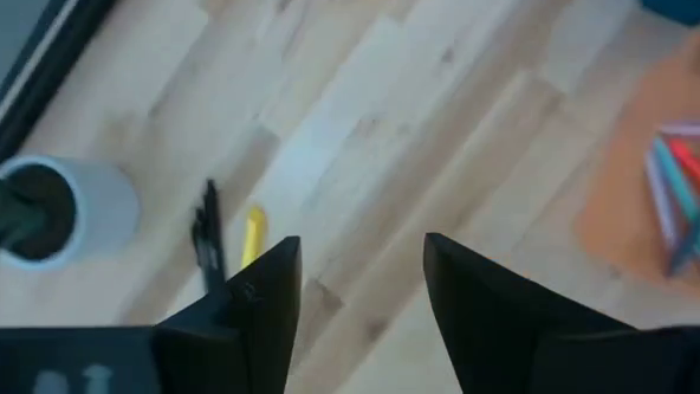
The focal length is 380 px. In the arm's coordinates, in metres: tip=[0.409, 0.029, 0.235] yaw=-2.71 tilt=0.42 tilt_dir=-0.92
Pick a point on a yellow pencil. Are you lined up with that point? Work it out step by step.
Yellow pencil: at (253, 234)
Where the gripper would land: (363, 221)
Error right in the image ~ -0.101 m
Error up in the image ~ -0.013 m
Image right, in the arm's axes = (cos(yaw), sin(yaw)) = (cos(-2.71), sin(-2.71)) = (-0.908, -0.418)
Image up, in the arm's axes = (-sin(yaw), cos(yaw)) = (0.418, -0.908)
Move = error right * image right + error up * image up = -0.101 * (-0.908, -0.418) + (-0.013) * (0.418, -0.908) = (0.086, 0.054) m
New position = tip + move = (0.409, 0.029) + (0.086, 0.054) = (0.495, 0.083) m
Length of the move = sqrt(0.086**2 + 0.054**2) = 0.102 m
Lined up (within 0.02 m)? 0.102 >= 0.02, so no
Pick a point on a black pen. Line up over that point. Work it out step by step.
Black pen: at (206, 234)
Where the gripper would land: (363, 221)
Error right in the image ~ -0.148 m
Error up in the image ~ -0.013 m
Image right, in the arm's axes = (cos(yaw), sin(yaw)) = (cos(-2.71), sin(-2.71)) = (-0.908, -0.418)
Image up, in the arm's axes = (-sin(yaw), cos(yaw)) = (0.418, -0.908)
Move = error right * image right + error up * image up = -0.148 * (-0.908, -0.418) + (-0.013) * (0.418, -0.908) = (0.129, 0.074) m
New position = tip + move = (0.409, 0.029) + (0.129, 0.074) = (0.538, 0.103) m
Length of the move = sqrt(0.129**2 + 0.074**2) = 0.149 m
Lined up to begin with (within 0.02 m)? 0.149 >= 0.02, so no
